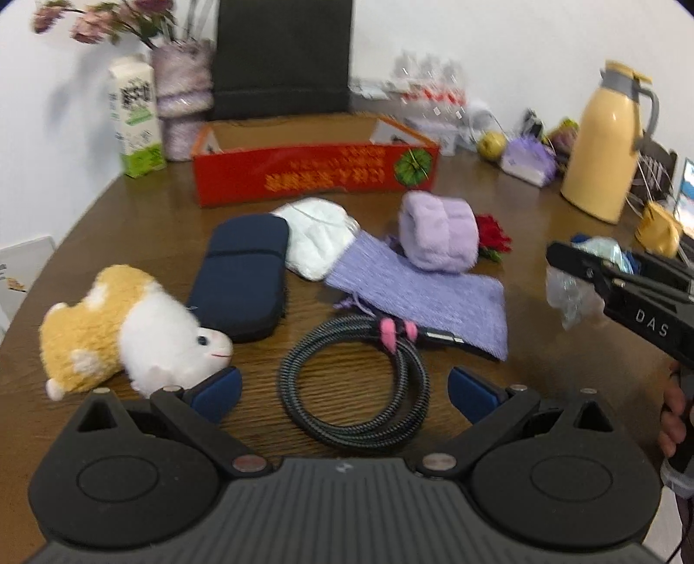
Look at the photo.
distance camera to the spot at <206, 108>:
50.1 centimetres
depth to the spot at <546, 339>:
23.2 centimetres
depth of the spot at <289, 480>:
5.4 centimetres
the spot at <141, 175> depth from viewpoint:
49.1 centimetres
